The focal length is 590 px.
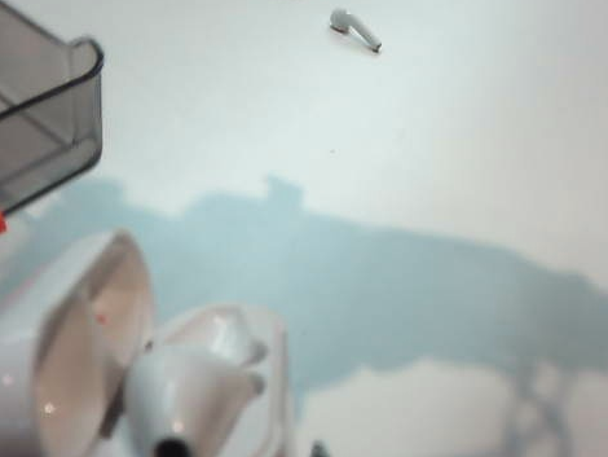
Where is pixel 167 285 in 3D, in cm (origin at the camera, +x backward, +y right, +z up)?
(-24.7, -5.7, -2.4)

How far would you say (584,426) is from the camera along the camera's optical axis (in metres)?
0.246

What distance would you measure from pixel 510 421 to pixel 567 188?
0.167m

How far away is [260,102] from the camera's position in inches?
13.57

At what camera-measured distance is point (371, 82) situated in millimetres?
384

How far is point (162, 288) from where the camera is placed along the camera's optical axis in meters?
0.245

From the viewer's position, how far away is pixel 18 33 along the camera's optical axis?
0.197 m

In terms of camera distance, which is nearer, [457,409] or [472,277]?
[457,409]

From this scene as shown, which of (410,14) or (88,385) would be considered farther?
(410,14)

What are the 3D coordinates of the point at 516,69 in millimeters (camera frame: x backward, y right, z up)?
(-434, 156, 117)

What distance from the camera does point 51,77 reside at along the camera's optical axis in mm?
198

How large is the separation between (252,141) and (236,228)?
0.212 feet

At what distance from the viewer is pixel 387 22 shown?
0.441 meters

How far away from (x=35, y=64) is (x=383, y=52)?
0.266m

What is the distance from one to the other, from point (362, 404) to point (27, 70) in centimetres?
17.3

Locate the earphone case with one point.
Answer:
[197,439]

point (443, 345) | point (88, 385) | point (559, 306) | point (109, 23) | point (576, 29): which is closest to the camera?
point (88, 385)

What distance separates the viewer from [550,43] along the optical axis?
1.551ft
